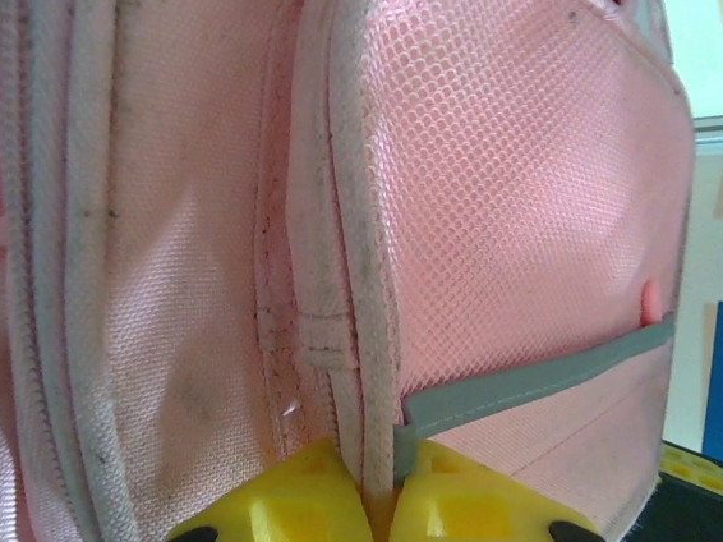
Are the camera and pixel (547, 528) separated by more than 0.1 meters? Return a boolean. false
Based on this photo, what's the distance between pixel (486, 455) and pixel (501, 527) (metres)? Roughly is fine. 0.05
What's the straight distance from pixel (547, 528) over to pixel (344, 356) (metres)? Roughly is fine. 0.04
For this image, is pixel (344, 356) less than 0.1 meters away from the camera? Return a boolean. true
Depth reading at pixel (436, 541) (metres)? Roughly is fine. 0.06
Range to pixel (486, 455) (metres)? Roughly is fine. 0.11
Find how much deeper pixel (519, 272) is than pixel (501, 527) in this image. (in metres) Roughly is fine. 0.05
